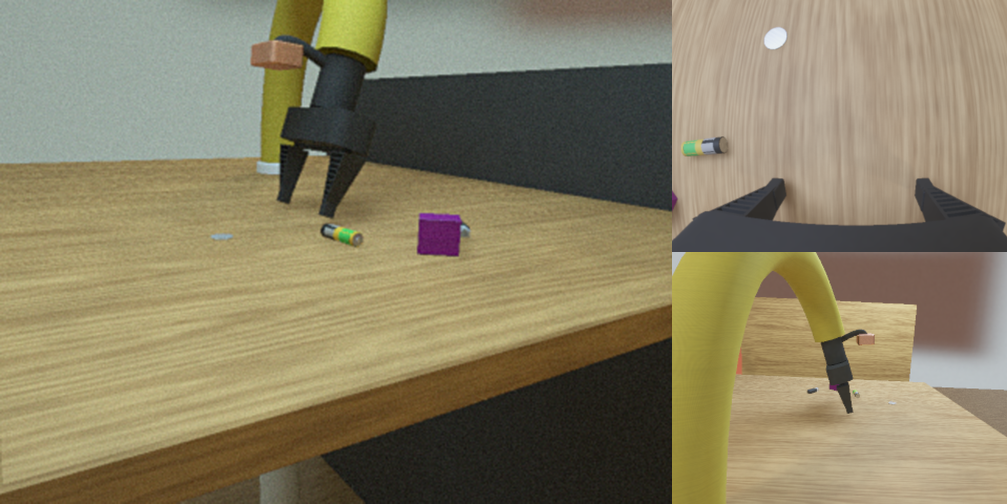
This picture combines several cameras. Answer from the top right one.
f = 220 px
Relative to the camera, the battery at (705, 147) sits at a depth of 16 centimeters.
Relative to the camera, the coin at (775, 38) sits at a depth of 18 centimeters.
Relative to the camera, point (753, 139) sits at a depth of 17 centimeters.
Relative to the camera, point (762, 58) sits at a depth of 18 centimeters.
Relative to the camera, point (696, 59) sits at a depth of 19 centimeters.
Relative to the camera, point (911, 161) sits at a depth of 16 centimeters.
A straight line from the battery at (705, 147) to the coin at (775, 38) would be 11 centimeters long.
